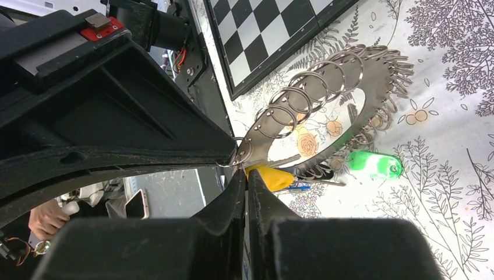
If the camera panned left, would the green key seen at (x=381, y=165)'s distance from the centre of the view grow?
yes
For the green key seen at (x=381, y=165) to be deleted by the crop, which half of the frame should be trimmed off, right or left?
right
